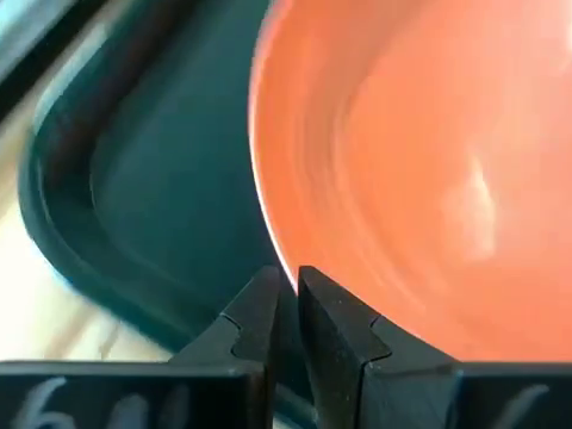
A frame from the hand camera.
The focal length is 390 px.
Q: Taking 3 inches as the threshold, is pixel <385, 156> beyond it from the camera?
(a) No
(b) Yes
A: b
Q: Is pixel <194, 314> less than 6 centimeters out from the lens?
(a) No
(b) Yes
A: a
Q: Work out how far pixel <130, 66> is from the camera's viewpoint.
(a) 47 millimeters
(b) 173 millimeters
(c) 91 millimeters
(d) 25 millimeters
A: b
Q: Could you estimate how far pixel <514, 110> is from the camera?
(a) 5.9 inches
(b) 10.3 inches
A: a
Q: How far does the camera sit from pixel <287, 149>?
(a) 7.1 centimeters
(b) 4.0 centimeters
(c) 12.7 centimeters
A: c
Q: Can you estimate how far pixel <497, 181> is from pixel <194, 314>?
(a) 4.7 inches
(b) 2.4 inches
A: a
